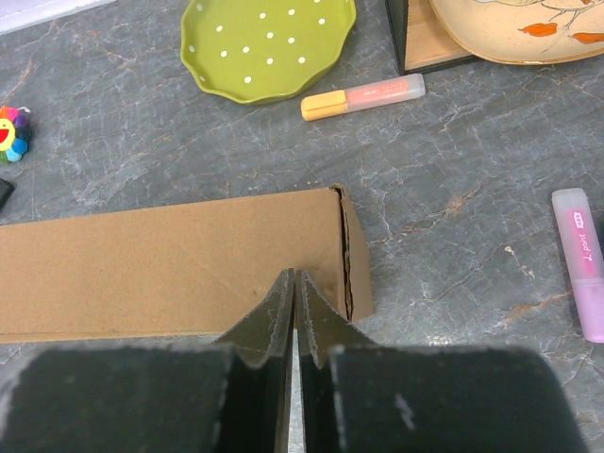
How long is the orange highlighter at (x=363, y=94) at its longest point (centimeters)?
11.7 cm
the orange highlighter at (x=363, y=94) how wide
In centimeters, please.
2.1 cm
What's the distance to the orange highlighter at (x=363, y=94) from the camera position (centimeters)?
34.9 cm
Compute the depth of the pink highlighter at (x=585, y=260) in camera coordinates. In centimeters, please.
27.7 cm
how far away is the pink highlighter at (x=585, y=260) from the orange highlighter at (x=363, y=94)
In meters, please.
0.229 m
